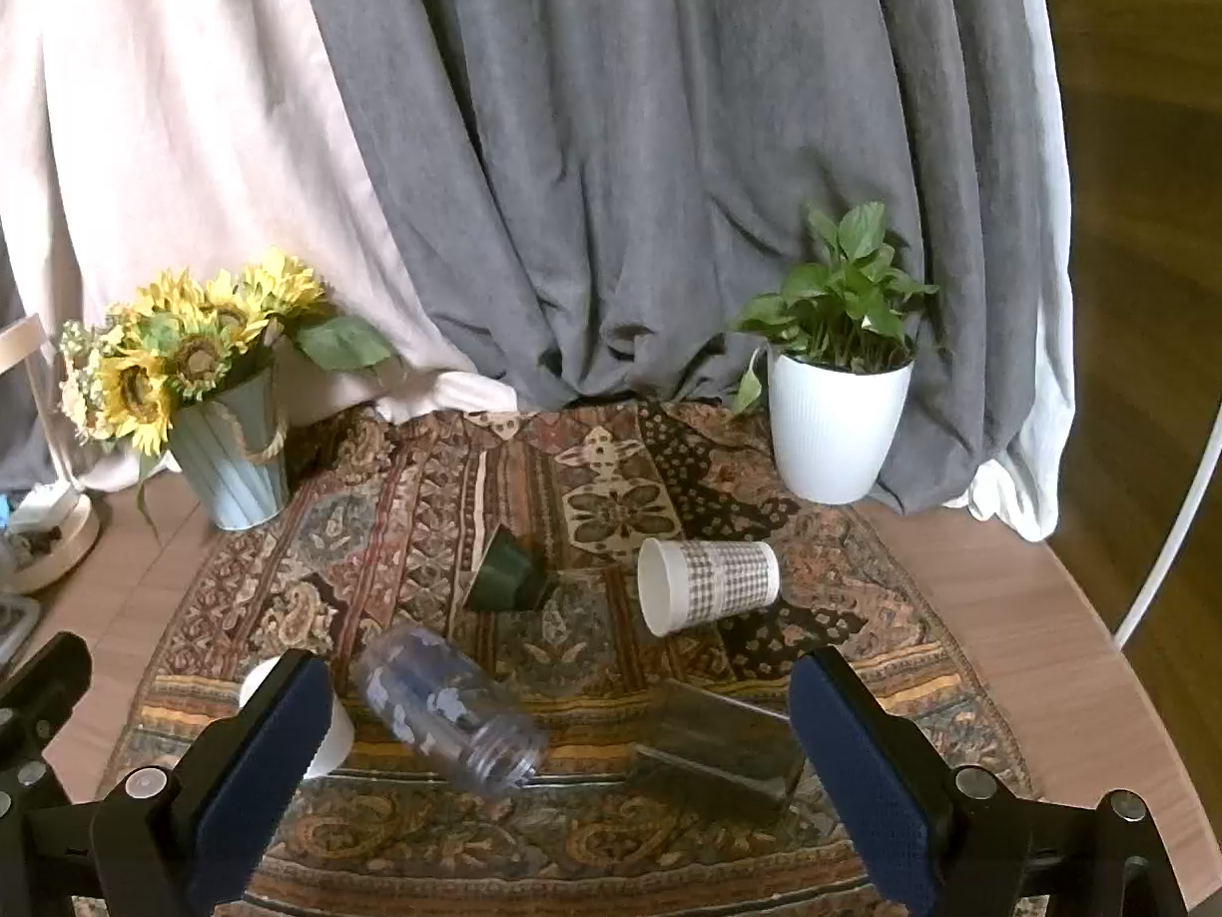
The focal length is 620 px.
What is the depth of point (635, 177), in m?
0.483
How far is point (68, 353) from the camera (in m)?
0.425
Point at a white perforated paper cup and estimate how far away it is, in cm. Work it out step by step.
Position in the image: (691, 583)
Opposite edges: (708, 541), (708, 620)
Size in pixels = 620 - 541 = 79 px
Actual size: about 5.7 cm
Distance = focal length * actual size / size in pixels = 620 * 5.7 / 79 = 44.7 cm
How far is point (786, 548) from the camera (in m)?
0.515
